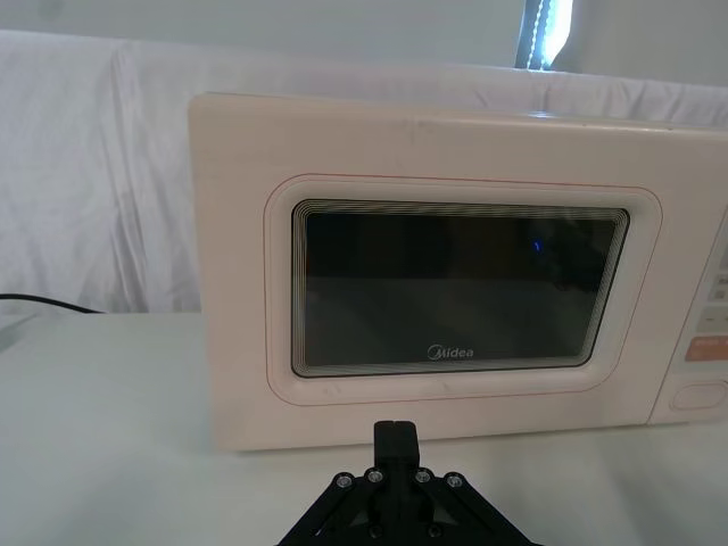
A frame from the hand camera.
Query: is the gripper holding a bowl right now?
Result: No, there's no bowl in the gripper.
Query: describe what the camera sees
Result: A pale pink microwave with a dark window sits on a white surface in front of a white cloth, with a black gripper at the bottom edge.
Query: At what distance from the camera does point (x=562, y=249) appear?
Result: 306mm
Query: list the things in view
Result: A microwave, a white surface, a white cloth, a black cable and a black gripper.
